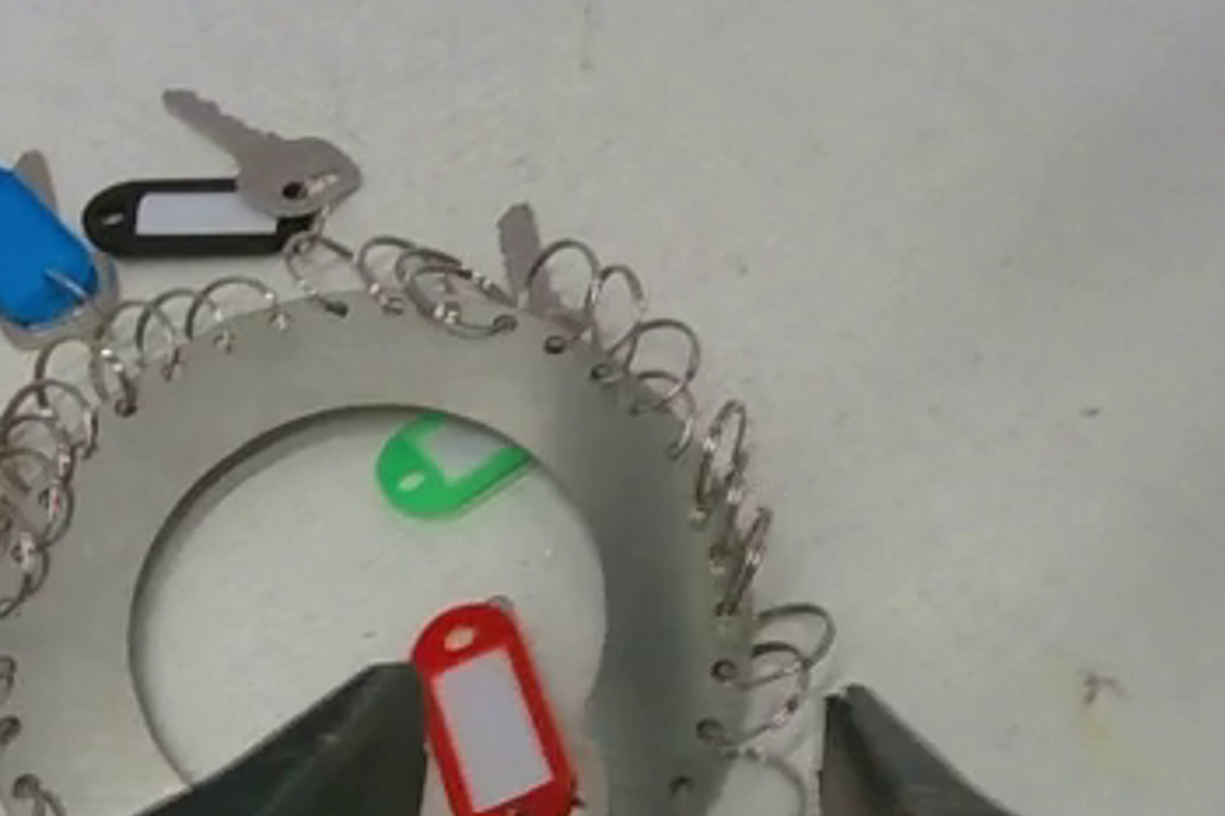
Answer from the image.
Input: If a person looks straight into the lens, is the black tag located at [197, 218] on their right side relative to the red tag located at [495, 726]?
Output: yes
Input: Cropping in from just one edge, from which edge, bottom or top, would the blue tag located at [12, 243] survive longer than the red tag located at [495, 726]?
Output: bottom
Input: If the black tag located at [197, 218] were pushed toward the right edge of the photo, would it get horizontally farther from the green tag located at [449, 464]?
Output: no
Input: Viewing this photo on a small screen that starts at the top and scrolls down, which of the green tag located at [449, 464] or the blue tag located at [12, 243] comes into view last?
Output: the green tag
